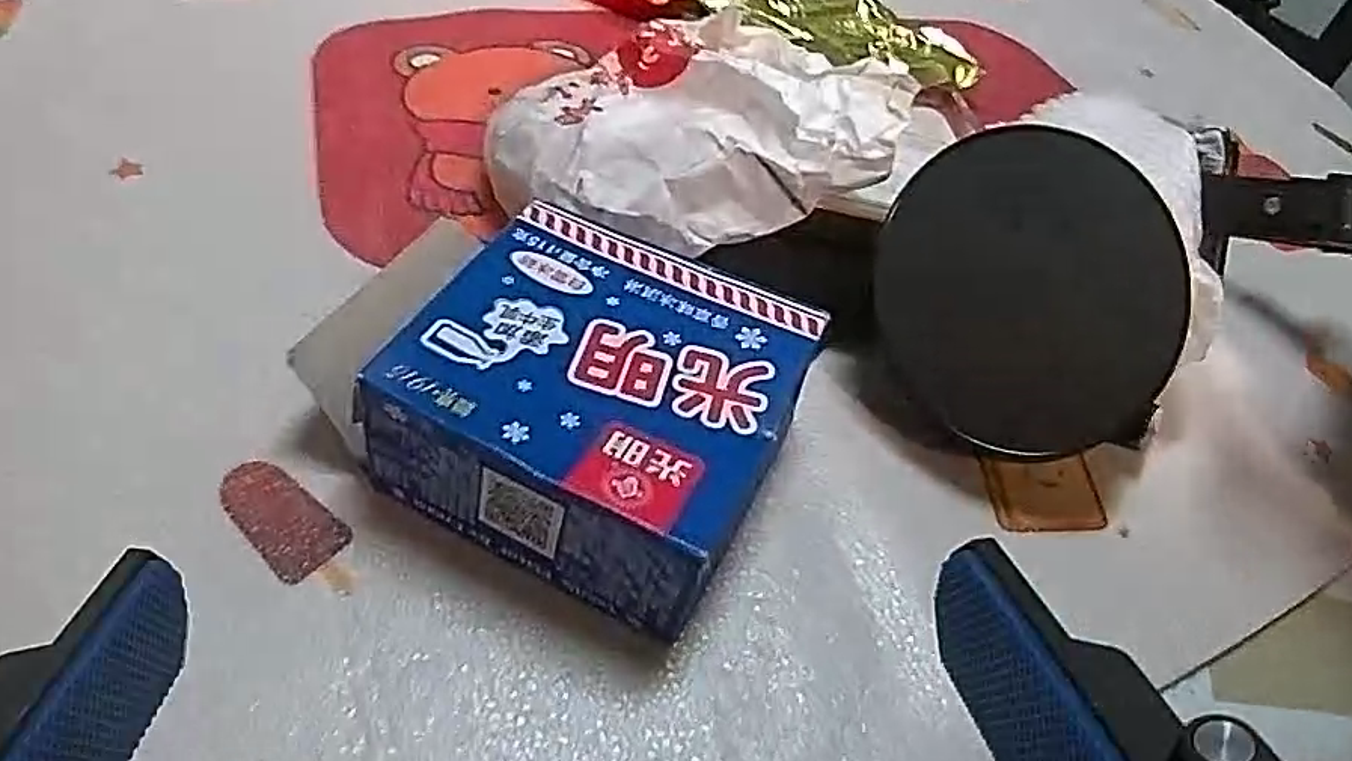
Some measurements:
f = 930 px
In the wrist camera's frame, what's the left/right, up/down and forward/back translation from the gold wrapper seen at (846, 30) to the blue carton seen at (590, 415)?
Left by 12.0cm, then down by 13.8cm, then back by 18.9cm
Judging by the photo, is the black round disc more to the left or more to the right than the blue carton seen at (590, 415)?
Right
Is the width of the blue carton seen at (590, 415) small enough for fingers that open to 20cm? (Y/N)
Y
